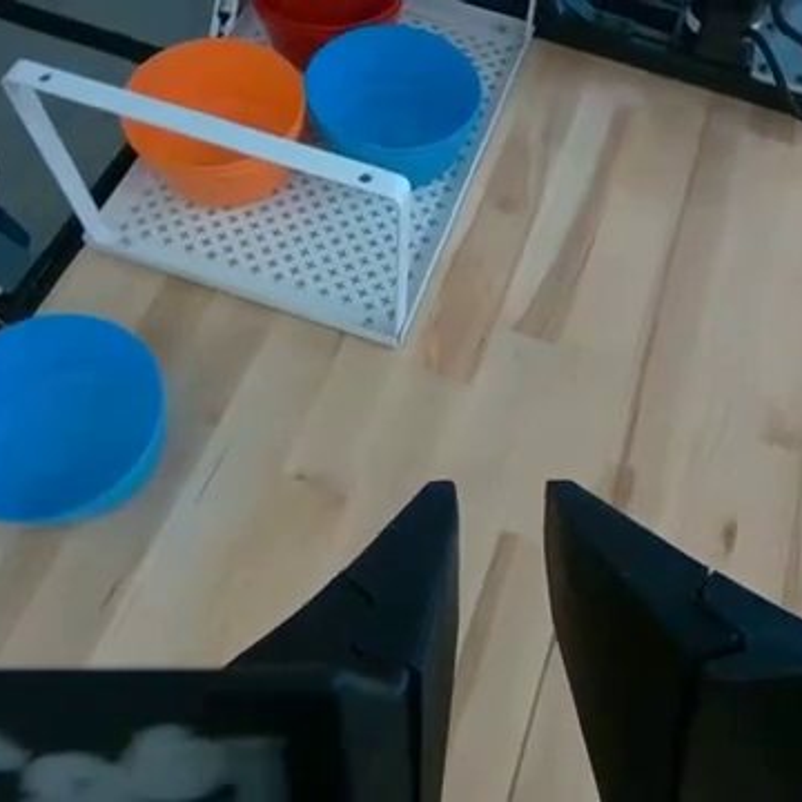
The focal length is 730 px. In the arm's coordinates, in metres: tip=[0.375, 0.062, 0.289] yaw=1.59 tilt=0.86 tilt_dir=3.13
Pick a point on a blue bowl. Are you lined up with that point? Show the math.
Blue bowl: at (43, 426)
Going straight down, the gripper lands at: (449, 712)
Error right in the picture ≈ -0.234 m
Error up in the picture ≈ 0.150 m
Picture right, in the arm's axes = (cos(yaw), sin(yaw)) = (cos(1.59), sin(1.59)) = (-0.019, 1.000)
Picture up, in the arm's axes = (-sin(yaw), cos(yaw)) = (-1.000, -0.019)
Move = error right × picture right + error up × picture up = -0.234 × (-0.019, 1.000) + 0.150 × (-1.000, -0.019) = (-0.146, -0.237) m
New position = tip + move = (0.375, 0.062) + (-0.146, -0.237) = (0.229, -0.175) m
Length of the move = √((-0.146)² + (-0.237)²) = 0.278 m
Lined up (within 0.02 m)? 0.278 ≥ 0.02, so no
